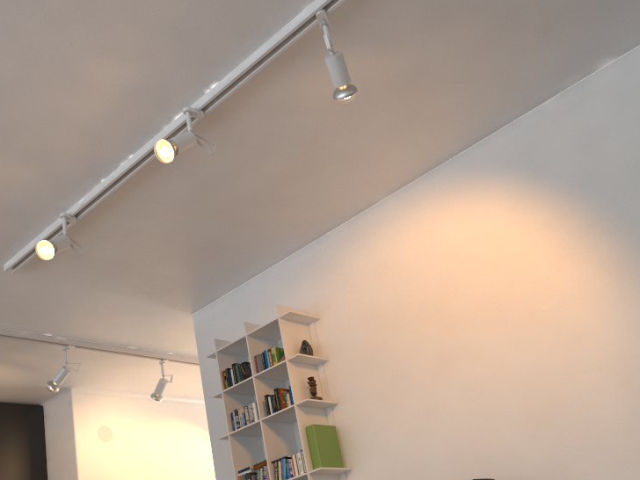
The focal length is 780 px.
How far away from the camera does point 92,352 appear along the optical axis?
4.86m

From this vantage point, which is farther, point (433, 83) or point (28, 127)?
point (433, 83)

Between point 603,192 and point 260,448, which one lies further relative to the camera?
point 260,448

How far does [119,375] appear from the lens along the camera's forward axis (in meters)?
5.33

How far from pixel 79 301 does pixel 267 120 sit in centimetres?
174

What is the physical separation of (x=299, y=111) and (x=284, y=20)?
503 millimetres

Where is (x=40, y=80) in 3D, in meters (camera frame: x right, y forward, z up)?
(-0.95, 2.67, 0.54)

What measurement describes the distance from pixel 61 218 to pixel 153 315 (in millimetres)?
1309

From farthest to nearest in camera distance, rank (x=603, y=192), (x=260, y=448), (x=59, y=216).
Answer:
(x=260, y=448) → (x=59, y=216) → (x=603, y=192)

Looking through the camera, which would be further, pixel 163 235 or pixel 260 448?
pixel 260 448

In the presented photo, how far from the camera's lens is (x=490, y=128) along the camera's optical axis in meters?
3.50

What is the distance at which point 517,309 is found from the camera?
10.7 feet

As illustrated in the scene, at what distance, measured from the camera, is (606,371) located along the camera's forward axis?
9.66 feet

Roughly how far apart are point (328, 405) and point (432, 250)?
0.91m

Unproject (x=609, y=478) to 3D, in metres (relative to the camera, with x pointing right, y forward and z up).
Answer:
(1.07, 2.84, -0.88)

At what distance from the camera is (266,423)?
3.78m

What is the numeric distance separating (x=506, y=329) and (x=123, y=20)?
1914 mm

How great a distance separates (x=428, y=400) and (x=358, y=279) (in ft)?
2.41

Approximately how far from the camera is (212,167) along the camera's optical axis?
333cm

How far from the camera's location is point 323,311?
13.0ft

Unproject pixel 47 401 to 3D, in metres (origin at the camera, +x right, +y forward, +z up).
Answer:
(-1.98, 5.50, -1.16)

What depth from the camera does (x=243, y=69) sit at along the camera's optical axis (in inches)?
110

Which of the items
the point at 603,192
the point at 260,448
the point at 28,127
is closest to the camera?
the point at 28,127
